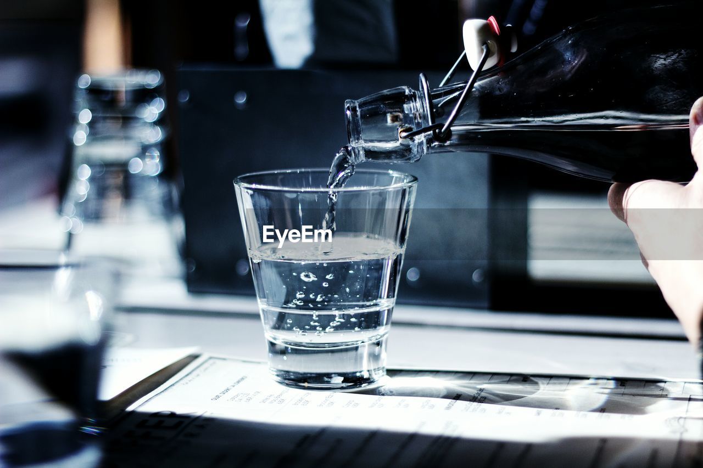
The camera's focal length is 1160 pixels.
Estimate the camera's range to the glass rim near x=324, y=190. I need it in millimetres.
roughly 518 millimetres
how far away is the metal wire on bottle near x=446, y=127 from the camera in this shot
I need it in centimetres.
roughly 50.8 centimetres
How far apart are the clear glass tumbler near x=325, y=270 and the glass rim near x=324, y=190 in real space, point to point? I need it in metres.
roughly 0.036 metres
